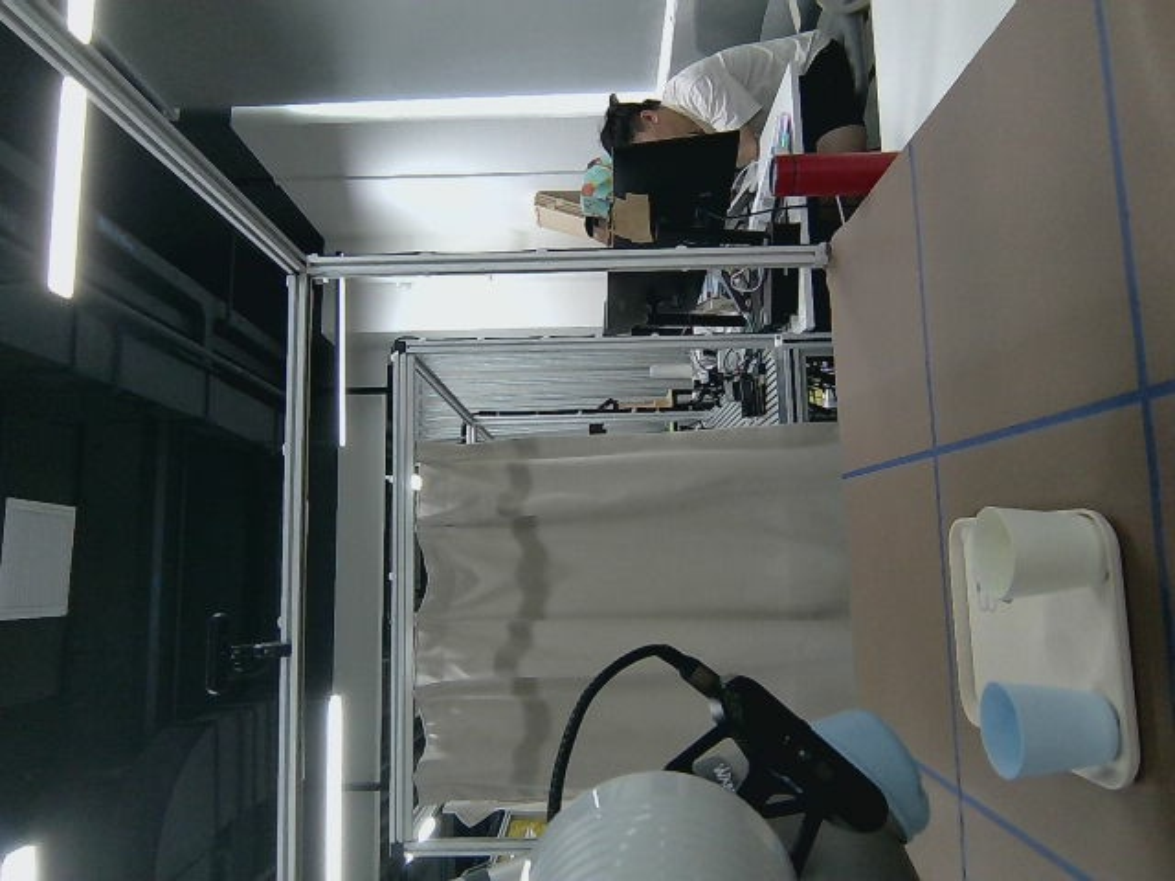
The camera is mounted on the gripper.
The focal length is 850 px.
Set the gripper width for the cup near (1041, 729): how wide is it? No need to be exact.
Around 7 centimetres.
What is the distance between the camera and the cup near (1041, 729)? No need to be exact.
Around 66 centimetres.
